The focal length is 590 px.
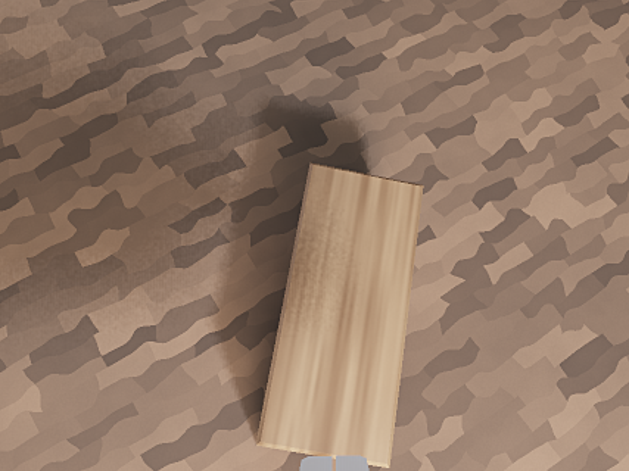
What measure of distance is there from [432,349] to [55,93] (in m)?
0.22

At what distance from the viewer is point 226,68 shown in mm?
312

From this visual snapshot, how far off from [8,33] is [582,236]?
1.020ft

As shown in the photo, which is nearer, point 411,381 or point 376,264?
point 376,264

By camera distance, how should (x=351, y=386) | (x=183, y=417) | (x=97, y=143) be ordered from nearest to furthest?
(x=351, y=386)
(x=183, y=417)
(x=97, y=143)

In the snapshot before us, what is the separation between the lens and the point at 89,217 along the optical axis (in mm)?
279

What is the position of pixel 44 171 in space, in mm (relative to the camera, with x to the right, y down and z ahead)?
(-128, -30, 284)

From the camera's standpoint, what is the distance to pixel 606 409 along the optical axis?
0.887ft

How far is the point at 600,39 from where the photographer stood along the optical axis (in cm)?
34.2

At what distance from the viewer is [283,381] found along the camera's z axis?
7.62 inches

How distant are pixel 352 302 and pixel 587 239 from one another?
0.16 metres

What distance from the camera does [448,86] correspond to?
322 millimetres

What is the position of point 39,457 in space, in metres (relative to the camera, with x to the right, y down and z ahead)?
(-0.113, 0.091, 0.243)

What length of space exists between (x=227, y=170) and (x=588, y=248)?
0.19 metres

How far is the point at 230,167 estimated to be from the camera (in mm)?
294

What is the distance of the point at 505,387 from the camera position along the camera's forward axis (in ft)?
0.89
